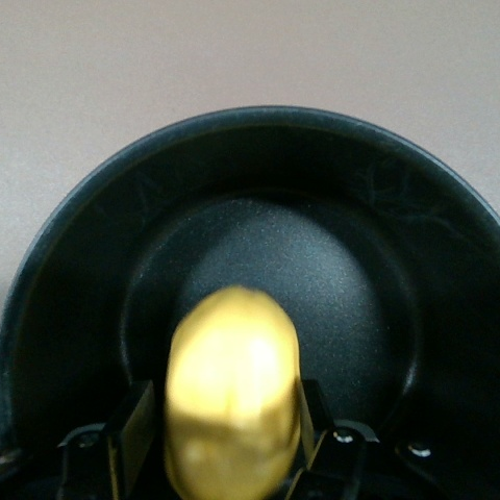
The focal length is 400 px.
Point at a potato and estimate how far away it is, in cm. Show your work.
Pixel: (232, 375)
Opposite edges: (164, 392), (302, 392)
Size in pixels = 302 − 164 = 138 px
Physical size ≈ 5.0 cm
Distance = focal length × physical size ÷ size in pixels = 400 × 5.0 ÷ 138 = 14.5 cm
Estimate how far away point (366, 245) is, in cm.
20.5
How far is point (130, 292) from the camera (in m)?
0.21
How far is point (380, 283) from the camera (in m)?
0.20
